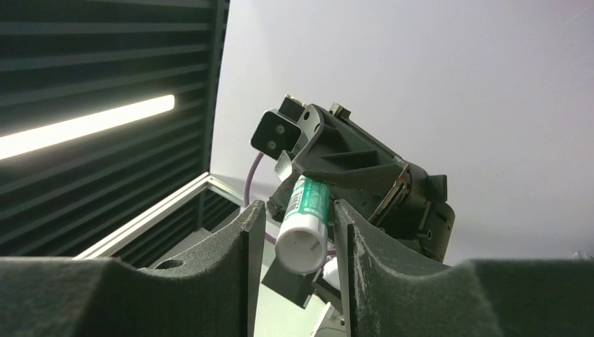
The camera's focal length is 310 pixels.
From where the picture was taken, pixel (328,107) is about 0.70m away.
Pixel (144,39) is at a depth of 2.28m.
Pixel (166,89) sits 2.59m from the camera.
